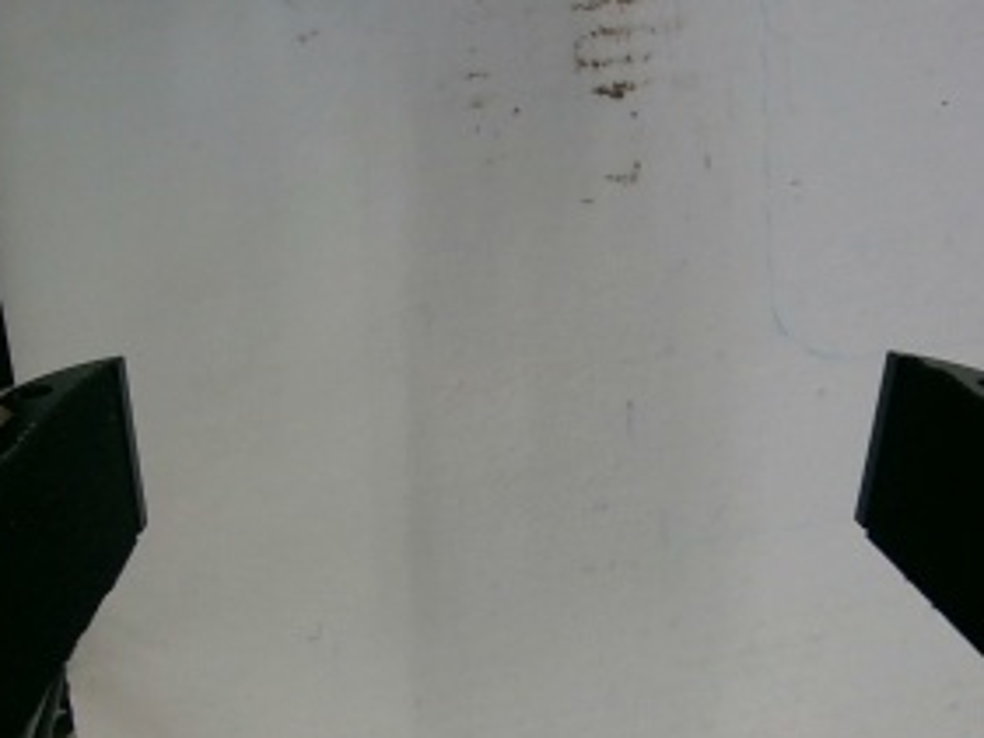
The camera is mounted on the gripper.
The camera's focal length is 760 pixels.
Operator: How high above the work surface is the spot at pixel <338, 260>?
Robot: 0.0 cm
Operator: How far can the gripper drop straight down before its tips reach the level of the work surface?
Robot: 18.4 cm
